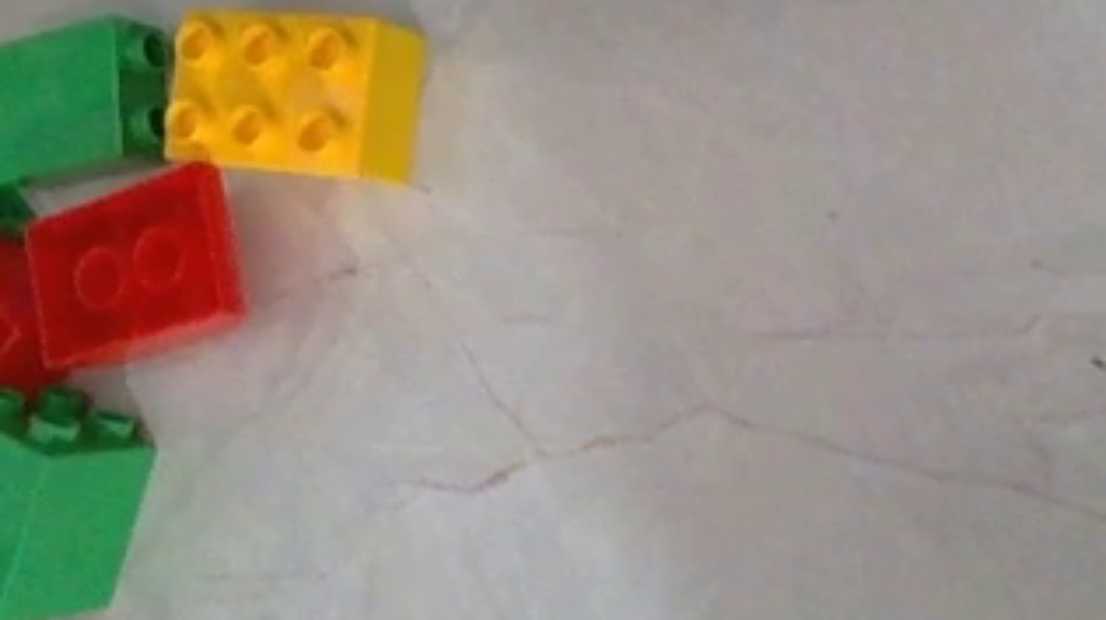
- Given a 6.2 centimeters finger opening, is the yellow brick at pixel [278, 92] too wide? Return a boolean.
- False
- From what you can see on screen, is the green brick at pixel [29, 488] up or down from the yellow brick at pixel [278, 92]?
- Down.
- For the yellow brick at pixel [278, 92], the stationary target, which direction must the green brick at pixel [29, 488] be moved horizontally in the image?
- Right.
